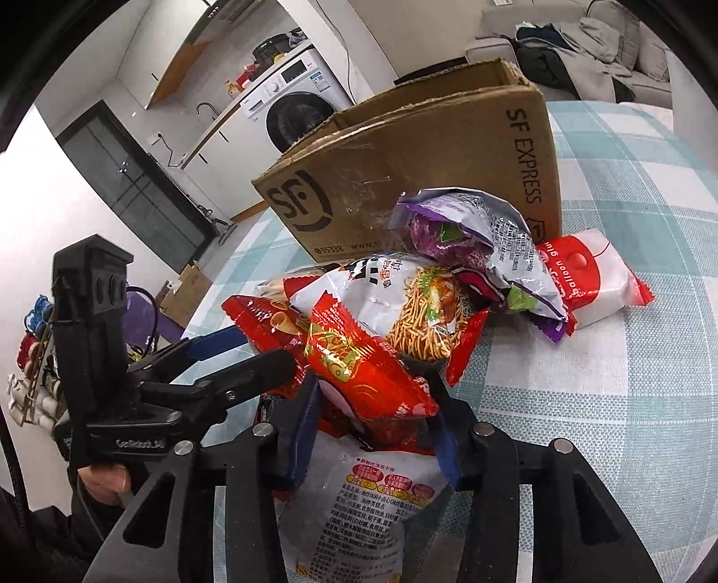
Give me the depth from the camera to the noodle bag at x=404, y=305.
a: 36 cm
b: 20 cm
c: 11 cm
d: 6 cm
c: 11 cm
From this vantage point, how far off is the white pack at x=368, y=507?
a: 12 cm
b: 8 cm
b: 8 cm
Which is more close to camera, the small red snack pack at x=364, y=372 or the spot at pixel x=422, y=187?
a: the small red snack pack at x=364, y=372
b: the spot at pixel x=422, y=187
a: the small red snack pack at x=364, y=372
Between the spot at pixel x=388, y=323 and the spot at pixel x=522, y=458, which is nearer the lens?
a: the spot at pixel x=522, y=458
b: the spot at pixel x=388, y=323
a: the spot at pixel x=522, y=458
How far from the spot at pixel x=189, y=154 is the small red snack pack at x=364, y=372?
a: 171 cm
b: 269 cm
b: 269 cm
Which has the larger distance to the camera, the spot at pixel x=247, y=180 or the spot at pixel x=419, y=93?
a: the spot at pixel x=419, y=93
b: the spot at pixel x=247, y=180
b: the spot at pixel x=247, y=180
